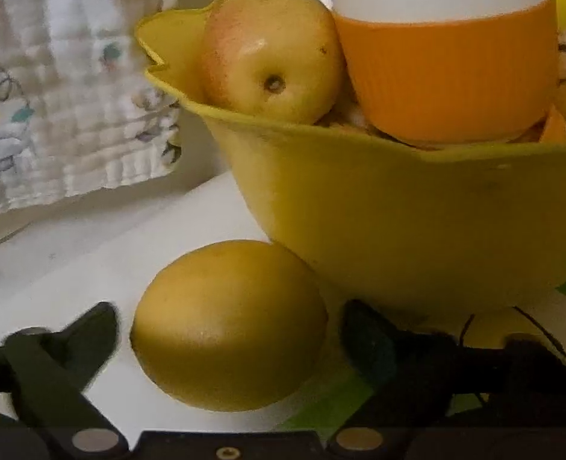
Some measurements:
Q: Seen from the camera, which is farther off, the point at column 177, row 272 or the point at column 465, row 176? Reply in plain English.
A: The point at column 177, row 272, I'd say.
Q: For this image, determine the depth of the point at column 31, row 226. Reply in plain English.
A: That's 20 cm.
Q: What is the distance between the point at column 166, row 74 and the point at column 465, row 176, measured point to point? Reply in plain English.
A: Around 10 cm.
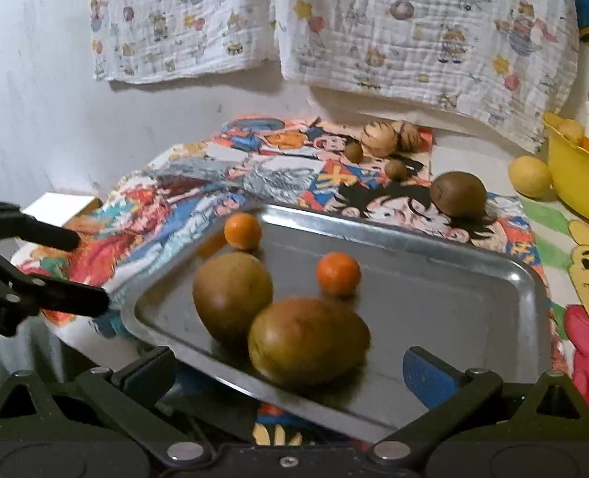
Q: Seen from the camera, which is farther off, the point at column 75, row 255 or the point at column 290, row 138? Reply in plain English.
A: The point at column 290, row 138, I'd say.
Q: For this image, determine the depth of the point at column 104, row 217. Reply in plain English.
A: That's 40 cm.
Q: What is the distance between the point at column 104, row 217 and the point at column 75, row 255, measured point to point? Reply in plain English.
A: Around 8 cm.
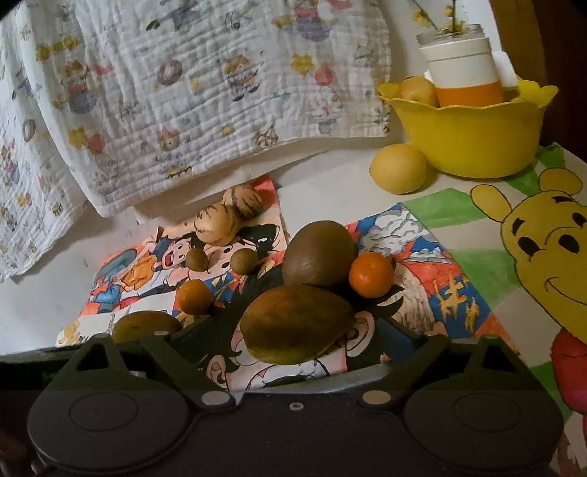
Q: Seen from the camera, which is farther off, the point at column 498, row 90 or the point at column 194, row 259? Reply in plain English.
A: The point at column 194, row 259, I'd say.
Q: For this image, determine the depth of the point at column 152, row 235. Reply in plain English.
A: That's 42 cm.
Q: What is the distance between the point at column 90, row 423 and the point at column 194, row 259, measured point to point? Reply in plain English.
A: Around 28 cm.
